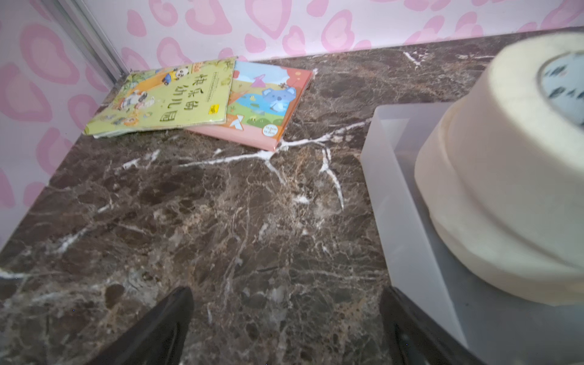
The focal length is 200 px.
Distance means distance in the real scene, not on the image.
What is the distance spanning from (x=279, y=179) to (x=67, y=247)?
0.204 meters

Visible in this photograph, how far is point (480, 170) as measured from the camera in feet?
0.330

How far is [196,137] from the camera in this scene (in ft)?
0.837

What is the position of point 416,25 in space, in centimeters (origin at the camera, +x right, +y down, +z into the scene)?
(22.3, -25.0, 35.0)

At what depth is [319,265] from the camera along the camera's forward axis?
0.538 ft

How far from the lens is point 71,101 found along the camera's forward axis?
1.026 ft

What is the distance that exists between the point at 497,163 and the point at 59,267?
1.036ft

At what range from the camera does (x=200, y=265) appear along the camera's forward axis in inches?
6.75

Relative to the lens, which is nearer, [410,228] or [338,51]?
[410,228]

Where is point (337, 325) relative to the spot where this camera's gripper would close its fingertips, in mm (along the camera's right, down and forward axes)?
(36, 43, 47)

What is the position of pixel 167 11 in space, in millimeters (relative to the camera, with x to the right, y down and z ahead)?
(-187, -252, 324)

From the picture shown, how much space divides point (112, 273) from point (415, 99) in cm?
36.8

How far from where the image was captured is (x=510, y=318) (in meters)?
0.135

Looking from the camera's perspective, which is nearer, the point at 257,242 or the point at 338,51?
the point at 257,242

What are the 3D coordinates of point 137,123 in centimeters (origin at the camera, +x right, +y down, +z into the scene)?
(-18.7, -6.8, 25.8)

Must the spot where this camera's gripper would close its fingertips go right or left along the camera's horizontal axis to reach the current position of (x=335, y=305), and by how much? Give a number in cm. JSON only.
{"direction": "right", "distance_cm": 3.5}

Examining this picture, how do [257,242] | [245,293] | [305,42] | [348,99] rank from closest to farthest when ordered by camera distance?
[245,293]
[257,242]
[348,99]
[305,42]

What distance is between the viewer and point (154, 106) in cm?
28.1

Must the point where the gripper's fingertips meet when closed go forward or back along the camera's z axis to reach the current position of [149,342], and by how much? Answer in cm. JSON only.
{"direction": "back", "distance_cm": 2.9}

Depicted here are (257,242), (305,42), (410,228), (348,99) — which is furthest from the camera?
(305,42)

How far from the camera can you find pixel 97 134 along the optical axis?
257mm

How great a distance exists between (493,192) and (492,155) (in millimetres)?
17

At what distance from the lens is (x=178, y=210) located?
0.201 meters

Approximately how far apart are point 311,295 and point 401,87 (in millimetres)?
272

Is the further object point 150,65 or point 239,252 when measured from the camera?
point 150,65

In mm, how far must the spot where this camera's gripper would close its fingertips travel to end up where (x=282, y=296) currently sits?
66

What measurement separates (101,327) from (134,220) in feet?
0.270
